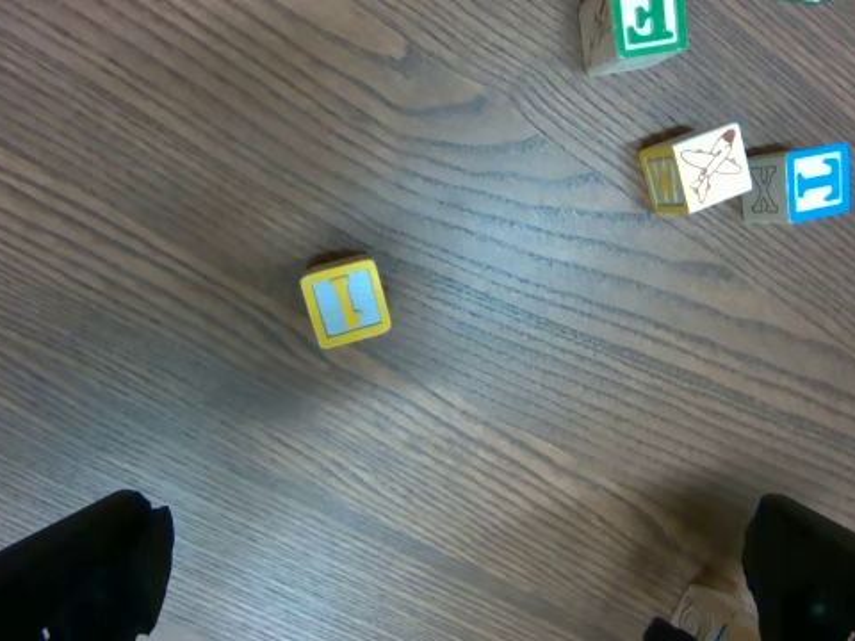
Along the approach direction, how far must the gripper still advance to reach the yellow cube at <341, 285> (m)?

0.136 m forward.

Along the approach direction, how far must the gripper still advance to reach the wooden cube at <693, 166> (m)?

0.170 m forward.

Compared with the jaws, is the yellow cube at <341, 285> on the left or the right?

Left for the yellow cube at <341, 285>.

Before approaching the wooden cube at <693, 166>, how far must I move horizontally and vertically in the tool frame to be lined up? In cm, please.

Go 10.6 cm right and 2.6 cm up.

